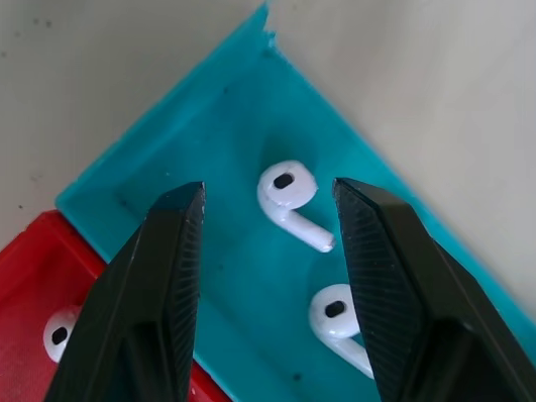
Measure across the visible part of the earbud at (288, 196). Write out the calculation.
Actual size ≈ 2.6 cm
Edges: (277, 163), (303, 240)
Apparent size = √((303 − 277)² + (240 − 163)²) = 81 px
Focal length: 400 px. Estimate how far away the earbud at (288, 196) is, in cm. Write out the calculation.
Depth = focal length × actual size / apparent size = 400 × 2.6 / 81 = 12.8 cm
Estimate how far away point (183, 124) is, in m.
0.131
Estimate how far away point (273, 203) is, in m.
0.128
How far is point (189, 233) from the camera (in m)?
0.078
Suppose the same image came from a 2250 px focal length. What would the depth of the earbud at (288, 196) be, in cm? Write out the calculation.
Depth = focal length × actual size / apparent size = 2250 × 2.6 / 81 = 72.2 cm
